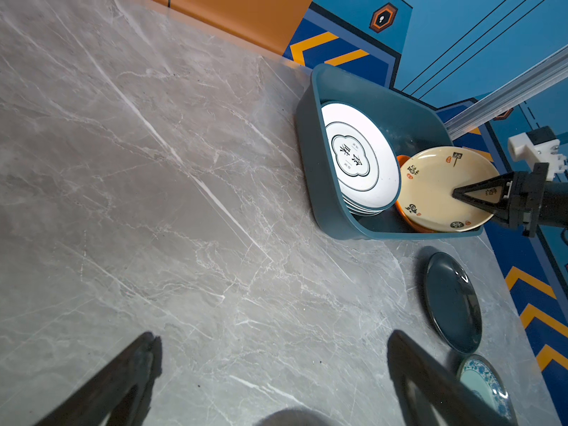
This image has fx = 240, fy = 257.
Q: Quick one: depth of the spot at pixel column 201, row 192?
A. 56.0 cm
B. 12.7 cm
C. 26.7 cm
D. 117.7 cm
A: C
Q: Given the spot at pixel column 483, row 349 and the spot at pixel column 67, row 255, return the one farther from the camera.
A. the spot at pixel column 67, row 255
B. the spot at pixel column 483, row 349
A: B
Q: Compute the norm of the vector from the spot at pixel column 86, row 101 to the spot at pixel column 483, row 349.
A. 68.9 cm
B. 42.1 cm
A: A
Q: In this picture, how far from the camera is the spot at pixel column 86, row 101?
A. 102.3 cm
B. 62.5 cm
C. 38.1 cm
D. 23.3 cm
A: D
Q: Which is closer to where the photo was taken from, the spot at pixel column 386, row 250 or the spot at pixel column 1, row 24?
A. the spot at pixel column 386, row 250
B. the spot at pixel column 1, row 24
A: B
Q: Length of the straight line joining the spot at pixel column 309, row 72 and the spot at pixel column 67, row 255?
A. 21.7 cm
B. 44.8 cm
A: B
